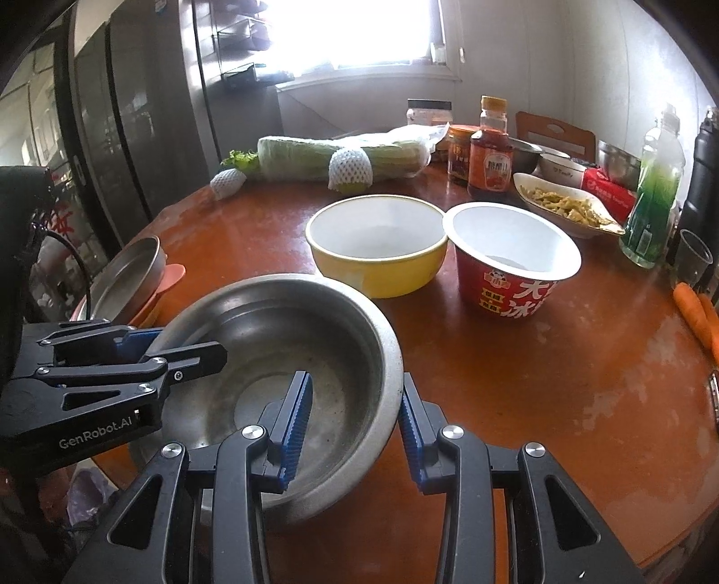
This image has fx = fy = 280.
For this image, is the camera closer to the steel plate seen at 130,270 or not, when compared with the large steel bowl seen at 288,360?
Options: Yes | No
No

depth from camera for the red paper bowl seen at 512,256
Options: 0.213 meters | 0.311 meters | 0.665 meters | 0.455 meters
0.213 meters

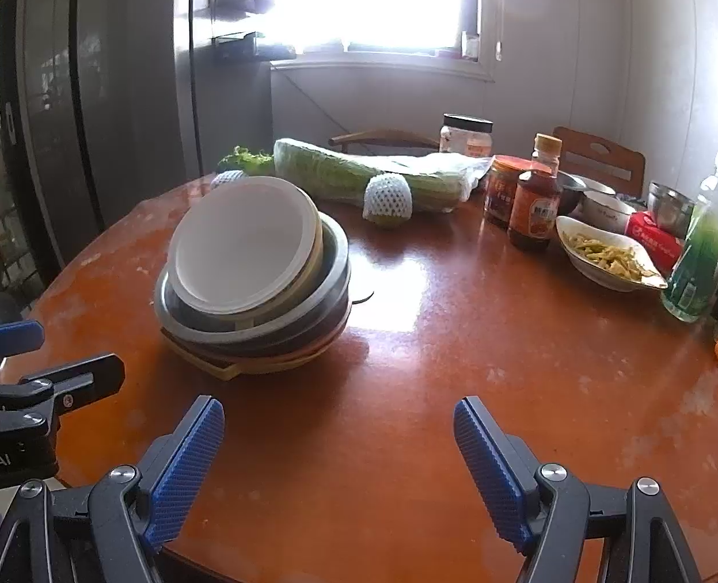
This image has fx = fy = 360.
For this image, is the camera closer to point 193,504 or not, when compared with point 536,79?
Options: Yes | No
Yes

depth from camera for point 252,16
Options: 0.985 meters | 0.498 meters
0.985 meters

